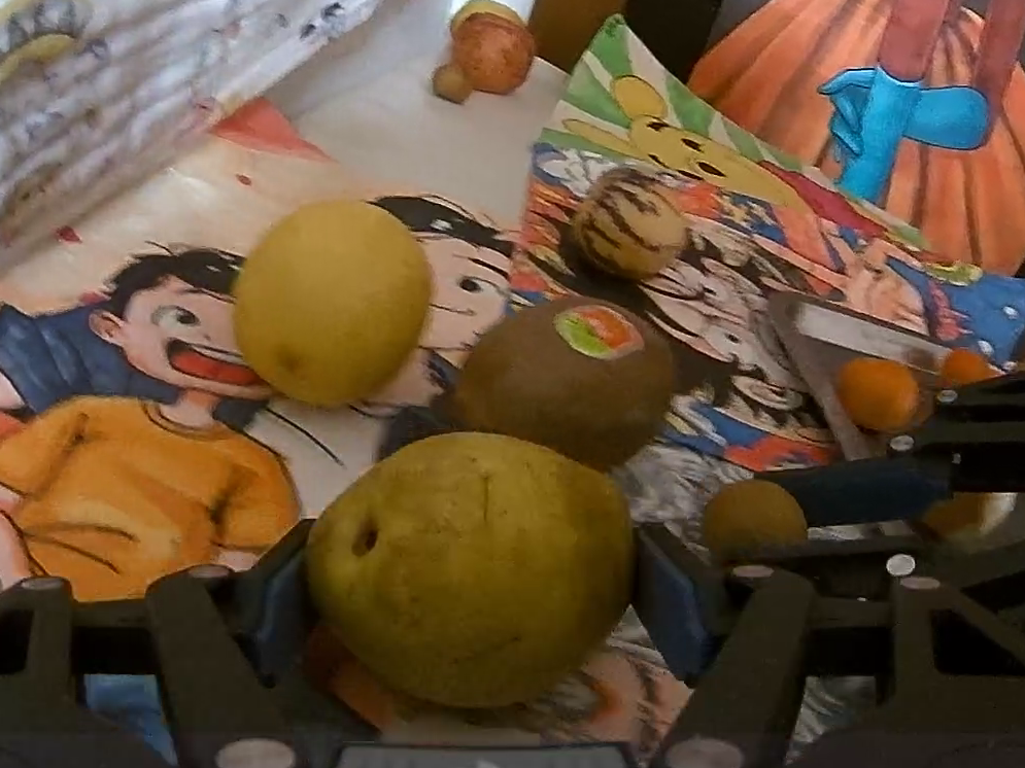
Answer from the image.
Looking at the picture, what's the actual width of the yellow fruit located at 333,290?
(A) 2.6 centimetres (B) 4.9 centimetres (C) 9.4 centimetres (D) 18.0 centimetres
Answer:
(B) 4.9 centimetres
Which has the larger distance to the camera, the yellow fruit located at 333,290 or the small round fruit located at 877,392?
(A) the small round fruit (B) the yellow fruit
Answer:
(A) the small round fruit
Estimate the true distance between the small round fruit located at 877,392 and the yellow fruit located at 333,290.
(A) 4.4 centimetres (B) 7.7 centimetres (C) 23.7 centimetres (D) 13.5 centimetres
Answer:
(C) 23.7 centimetres
